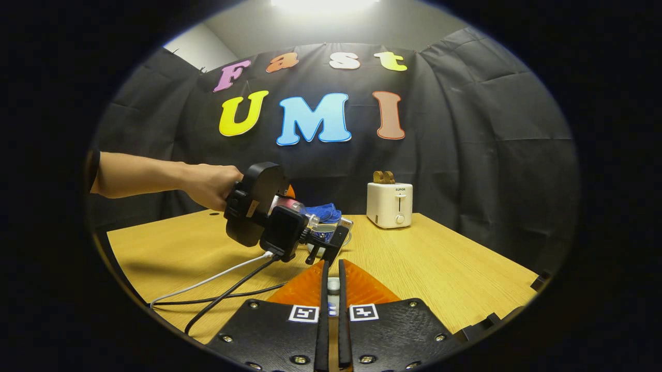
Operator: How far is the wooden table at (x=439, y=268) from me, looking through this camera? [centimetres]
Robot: 22.8 centimetres.
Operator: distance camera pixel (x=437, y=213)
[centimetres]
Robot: 66.0 centimetres.
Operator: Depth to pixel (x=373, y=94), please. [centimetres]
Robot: 70.2 centimetres.
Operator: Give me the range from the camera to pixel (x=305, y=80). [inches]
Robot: 28.2 inches.
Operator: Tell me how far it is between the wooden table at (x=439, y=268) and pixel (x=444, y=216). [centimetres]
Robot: 52.1 centimetres.
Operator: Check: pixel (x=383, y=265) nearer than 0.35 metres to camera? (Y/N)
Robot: Y.
